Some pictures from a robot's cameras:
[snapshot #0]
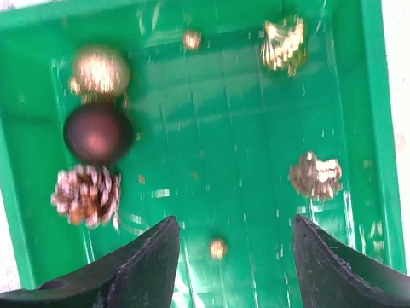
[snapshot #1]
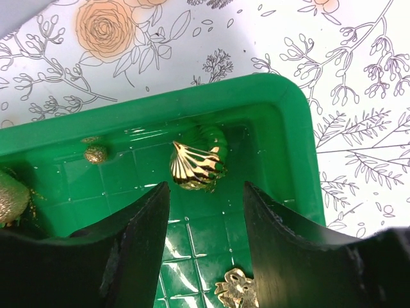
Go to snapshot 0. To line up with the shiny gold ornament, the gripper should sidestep right.
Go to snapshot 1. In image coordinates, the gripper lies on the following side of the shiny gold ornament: right.
